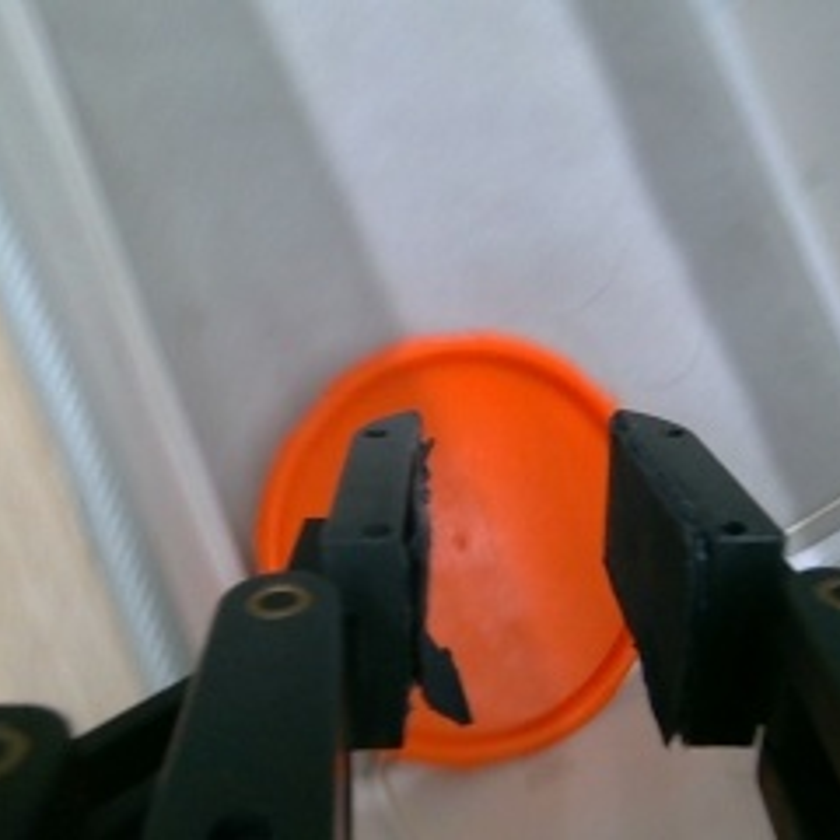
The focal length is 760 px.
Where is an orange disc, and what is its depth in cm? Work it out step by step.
Location: (523, 614)
Edge pixels: (422, 339), (458, 765)
Span in pixels = √((458 − 422)² + (765 − 339)²) = 428 px
Real span ≈ 13.9 cm
Depth = focal length × real span / span in pixels = 760 × 13.9 / 428 = 24.7 cm
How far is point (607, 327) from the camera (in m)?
0.303
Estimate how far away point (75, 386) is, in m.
0.264
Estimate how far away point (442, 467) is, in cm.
26.2
